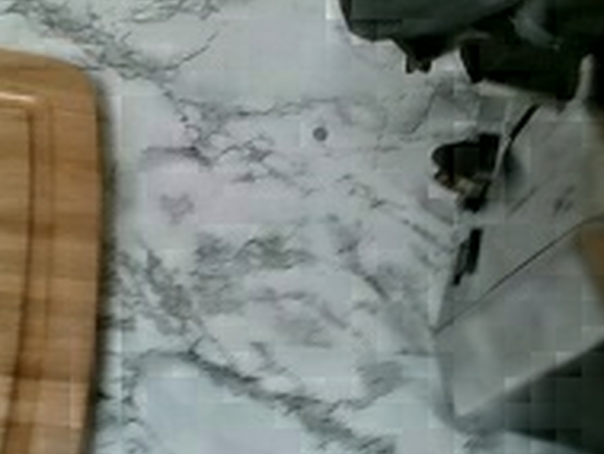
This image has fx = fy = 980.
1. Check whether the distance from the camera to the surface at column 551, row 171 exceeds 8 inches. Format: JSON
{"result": true}
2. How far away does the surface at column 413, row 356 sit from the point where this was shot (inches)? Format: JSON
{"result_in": 14.7}
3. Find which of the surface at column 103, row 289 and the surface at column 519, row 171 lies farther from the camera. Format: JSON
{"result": "surface at column 103, row 289"}
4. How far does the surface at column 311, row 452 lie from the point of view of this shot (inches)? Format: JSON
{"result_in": 14.1}
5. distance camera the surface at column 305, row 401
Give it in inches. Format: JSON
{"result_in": 14.3}
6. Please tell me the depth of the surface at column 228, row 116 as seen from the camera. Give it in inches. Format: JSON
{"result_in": 15.6}
